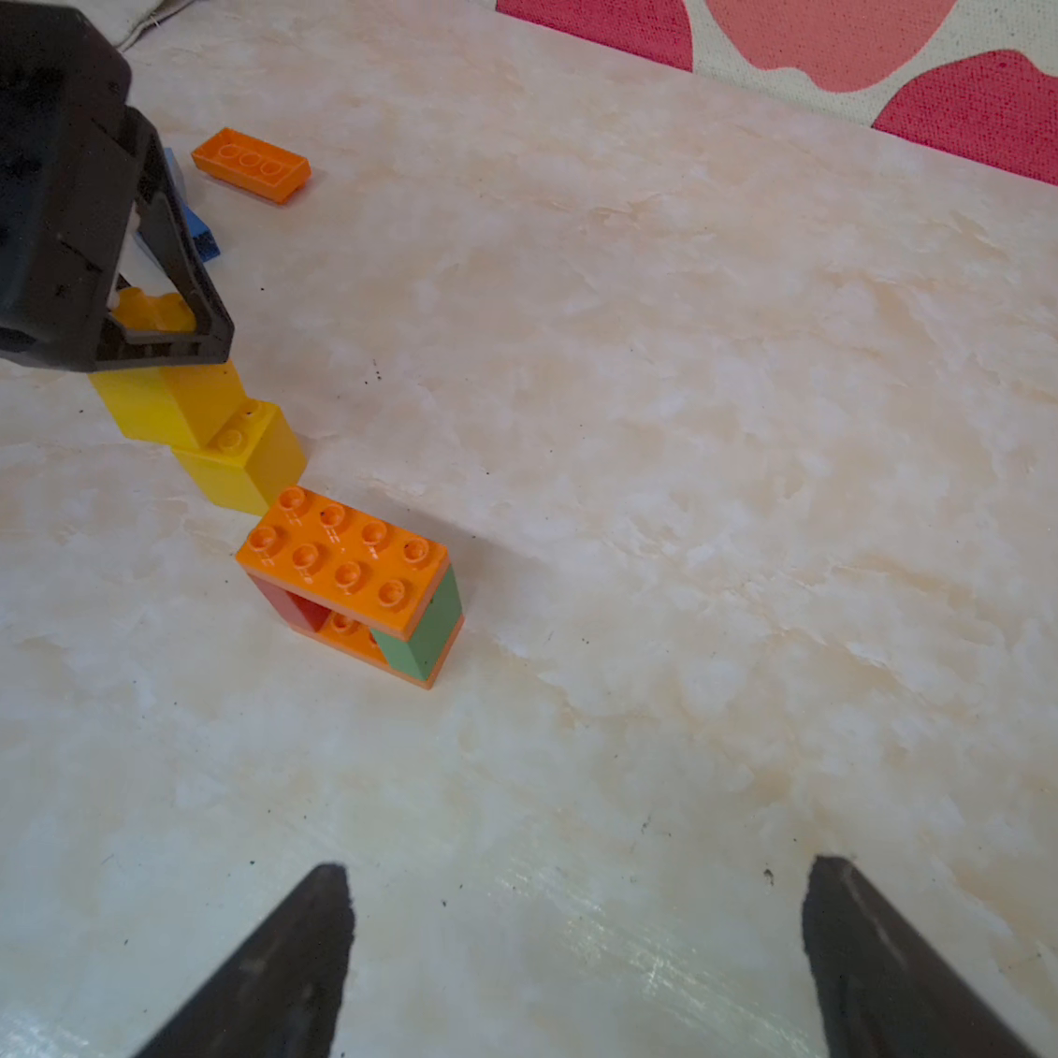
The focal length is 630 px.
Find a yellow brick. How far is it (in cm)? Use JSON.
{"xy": [253, 461], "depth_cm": 25.4}
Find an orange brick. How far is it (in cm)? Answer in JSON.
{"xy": [322, 551], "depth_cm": 21.1}
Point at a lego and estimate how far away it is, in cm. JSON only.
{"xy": [235, 157], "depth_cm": 39.2}
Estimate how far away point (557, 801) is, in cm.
23.3
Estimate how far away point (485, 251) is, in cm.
38.1
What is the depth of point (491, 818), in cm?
22.9
